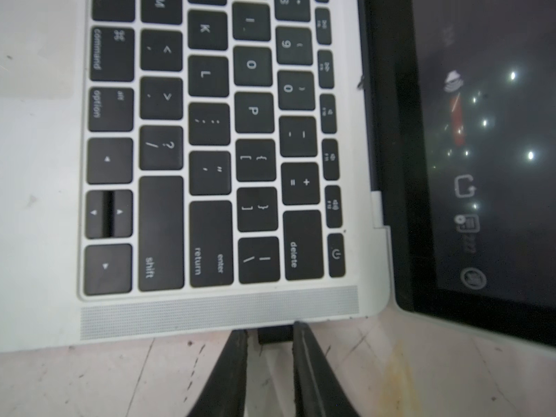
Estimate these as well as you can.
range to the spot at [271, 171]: 10 cm
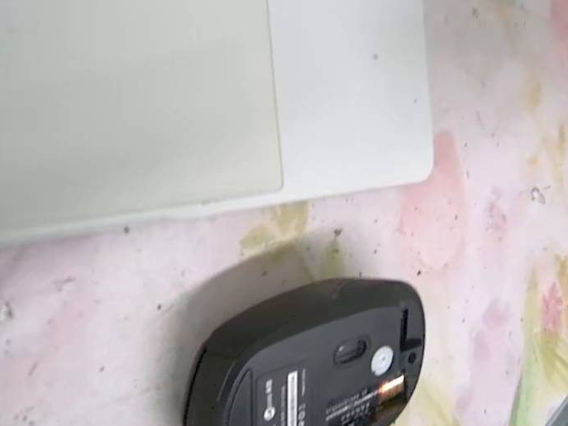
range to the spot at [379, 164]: 23 cm
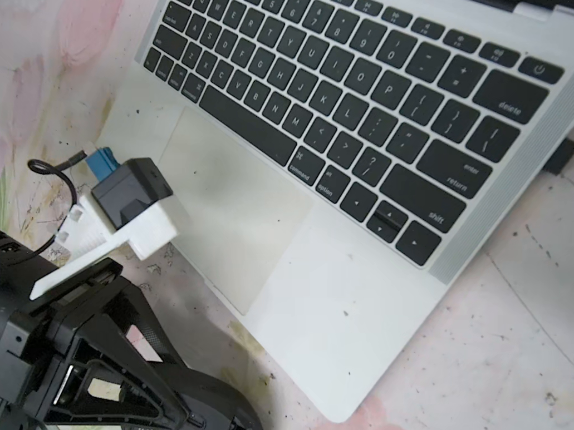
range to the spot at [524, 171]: 18 cm
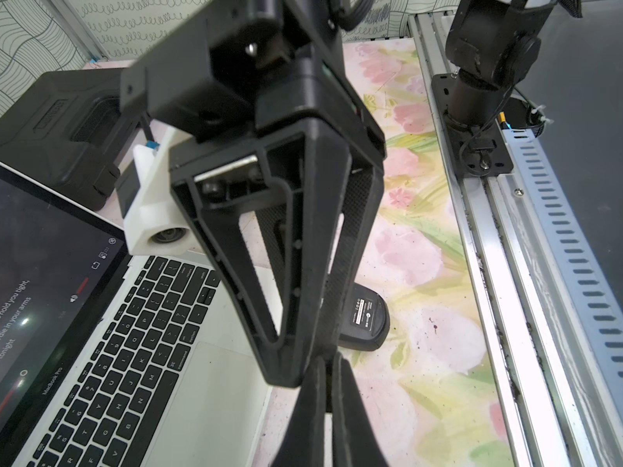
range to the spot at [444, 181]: 34 cm
